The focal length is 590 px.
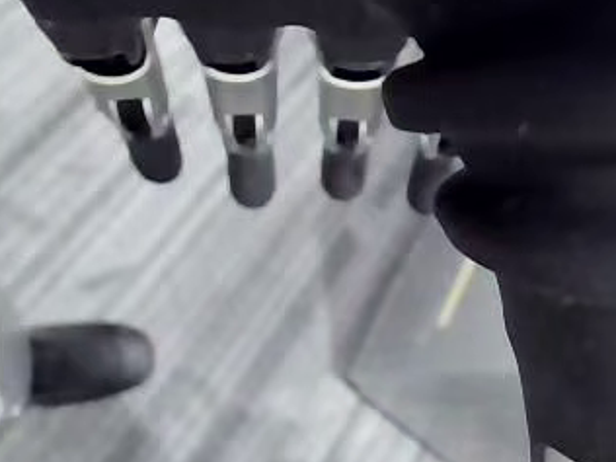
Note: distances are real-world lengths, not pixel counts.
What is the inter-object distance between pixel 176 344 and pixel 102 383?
0.079m

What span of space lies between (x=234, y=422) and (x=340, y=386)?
0.127 metres

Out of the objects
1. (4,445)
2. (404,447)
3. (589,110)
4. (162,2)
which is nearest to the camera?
(589,110)

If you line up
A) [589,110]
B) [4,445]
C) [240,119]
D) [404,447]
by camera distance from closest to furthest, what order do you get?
[589,110] < [240,119] < [4,445] < [404,447]

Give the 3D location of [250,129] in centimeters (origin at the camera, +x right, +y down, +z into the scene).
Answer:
(-1.6, -2.7, 16.6)

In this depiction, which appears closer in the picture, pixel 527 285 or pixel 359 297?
pixel 527 285

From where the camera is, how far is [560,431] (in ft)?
0.202

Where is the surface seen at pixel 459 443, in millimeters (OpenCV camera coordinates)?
(161, 226, 606)

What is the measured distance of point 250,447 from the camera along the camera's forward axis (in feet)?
1.858

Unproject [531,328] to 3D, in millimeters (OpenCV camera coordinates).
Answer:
(23, 10, 61)

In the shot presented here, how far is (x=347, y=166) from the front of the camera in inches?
7.02

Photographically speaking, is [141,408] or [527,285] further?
[141,408]

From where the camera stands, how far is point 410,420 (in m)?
0.617

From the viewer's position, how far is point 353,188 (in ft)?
0.630

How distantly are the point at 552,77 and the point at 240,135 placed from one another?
4.94 inches

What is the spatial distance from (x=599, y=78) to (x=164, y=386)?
543 mm

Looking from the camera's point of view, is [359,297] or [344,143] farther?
[359,297]

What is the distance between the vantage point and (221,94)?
15.2 centimetres

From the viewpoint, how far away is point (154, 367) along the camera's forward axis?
543 mm

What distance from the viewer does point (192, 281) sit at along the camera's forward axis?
0.581 meters

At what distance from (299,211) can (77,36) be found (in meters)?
0.550

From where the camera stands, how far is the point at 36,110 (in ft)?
1.825

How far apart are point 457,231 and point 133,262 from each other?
0.529m
